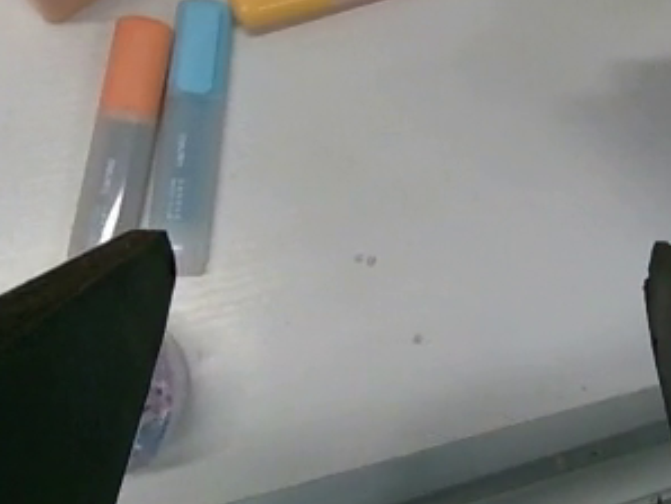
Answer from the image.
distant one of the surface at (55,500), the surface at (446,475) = The surface at (446,475)
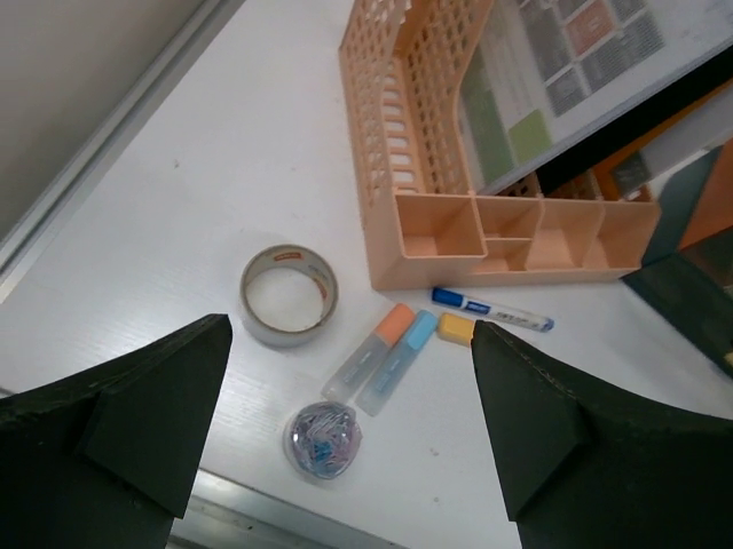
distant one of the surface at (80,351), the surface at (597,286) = The surface at (597,286)
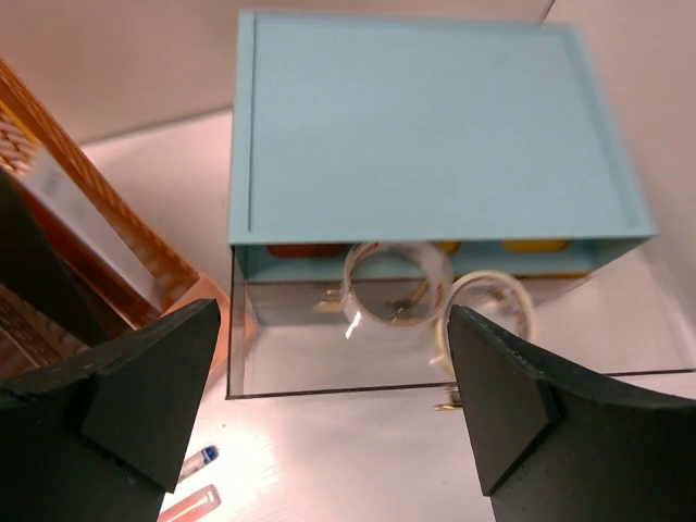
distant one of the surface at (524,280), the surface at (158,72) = The surface at (158,72)
